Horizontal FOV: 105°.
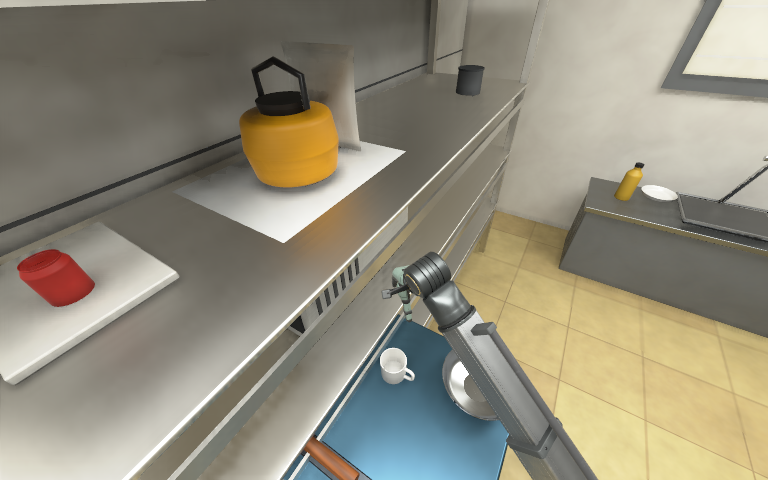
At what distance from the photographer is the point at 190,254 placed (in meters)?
0.70

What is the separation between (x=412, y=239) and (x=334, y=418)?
80.5 cm

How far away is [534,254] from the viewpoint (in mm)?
2787

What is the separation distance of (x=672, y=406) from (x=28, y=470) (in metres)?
2.65

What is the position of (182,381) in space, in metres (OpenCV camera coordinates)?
(-0.316, 0.222, 0.468)

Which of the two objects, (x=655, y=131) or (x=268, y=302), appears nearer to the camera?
(x=268, y=302)

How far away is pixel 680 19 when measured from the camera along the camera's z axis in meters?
1.92

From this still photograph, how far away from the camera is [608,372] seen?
1920 mm

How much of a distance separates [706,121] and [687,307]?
1.35 meters

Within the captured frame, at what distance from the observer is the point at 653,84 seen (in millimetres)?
2143

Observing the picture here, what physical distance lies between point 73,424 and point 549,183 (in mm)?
3309

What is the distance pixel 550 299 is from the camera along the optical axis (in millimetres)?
2380

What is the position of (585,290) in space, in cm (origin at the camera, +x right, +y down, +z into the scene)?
(164.9, 41.3, 244.3)

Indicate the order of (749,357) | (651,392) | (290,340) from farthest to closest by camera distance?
(749,357) > (651,392) > (290,340)

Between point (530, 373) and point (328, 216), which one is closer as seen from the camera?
point (328, 216)

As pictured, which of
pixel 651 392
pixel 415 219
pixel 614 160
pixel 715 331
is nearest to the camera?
pixel 415 219

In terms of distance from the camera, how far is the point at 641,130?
2.32m

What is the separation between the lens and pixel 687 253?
2.05 m

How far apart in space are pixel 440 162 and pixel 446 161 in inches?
0.91

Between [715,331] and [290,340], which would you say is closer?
[290,340]

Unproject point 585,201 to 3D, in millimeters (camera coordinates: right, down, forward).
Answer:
(1690, -323, 2503)

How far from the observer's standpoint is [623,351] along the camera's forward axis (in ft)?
6.65

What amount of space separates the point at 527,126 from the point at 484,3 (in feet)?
3.45
